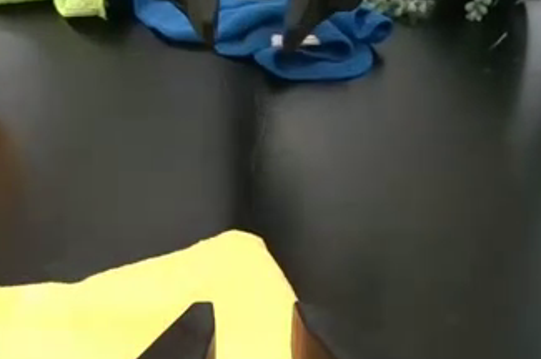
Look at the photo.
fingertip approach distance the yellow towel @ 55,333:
10.9 centimeters
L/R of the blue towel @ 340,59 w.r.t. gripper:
Right
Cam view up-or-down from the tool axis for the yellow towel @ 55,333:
Down
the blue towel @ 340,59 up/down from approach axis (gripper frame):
Up: 4.3 centimeters
